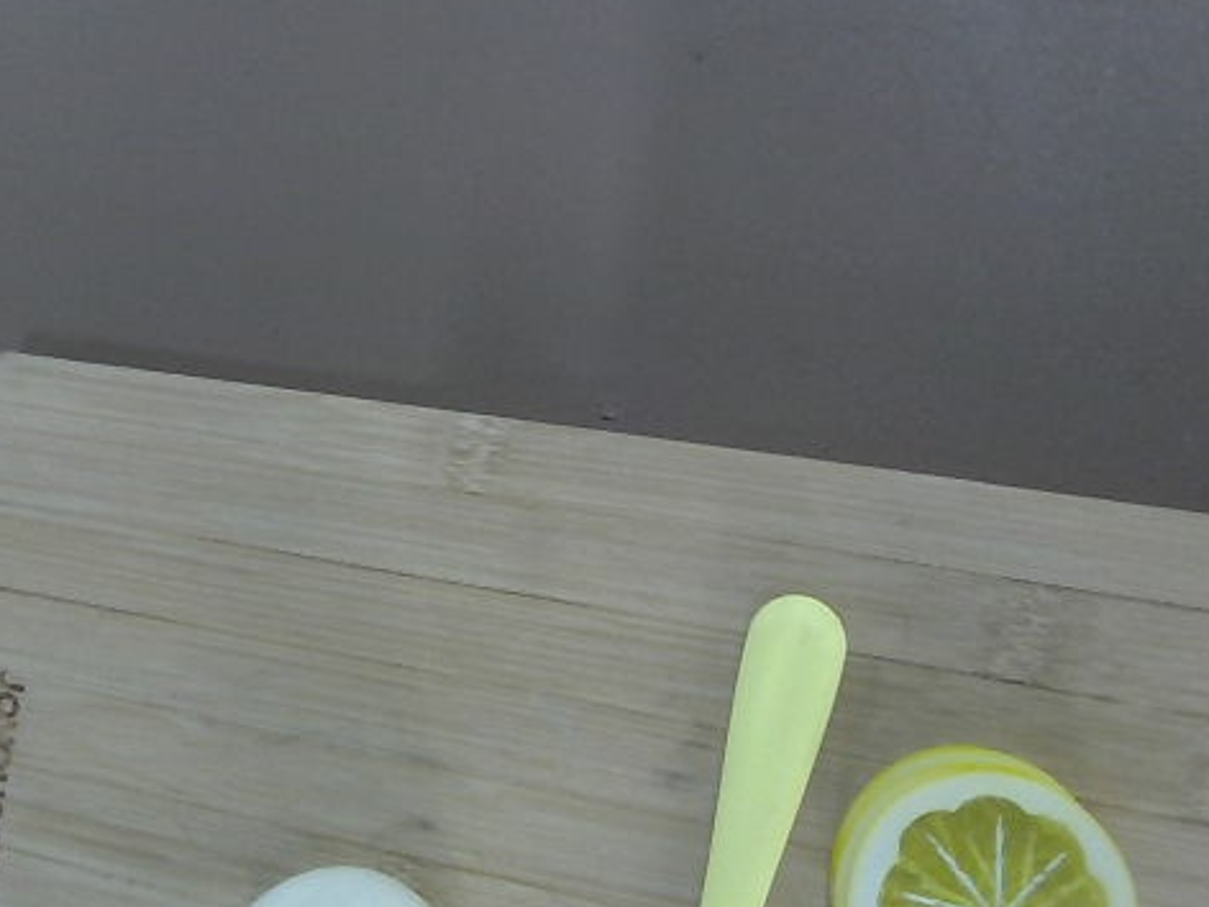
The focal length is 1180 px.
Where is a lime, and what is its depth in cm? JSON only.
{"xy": [984, 895], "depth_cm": 24.6}
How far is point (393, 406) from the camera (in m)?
0.303
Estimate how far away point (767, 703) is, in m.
0.267
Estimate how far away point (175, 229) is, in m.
0.336
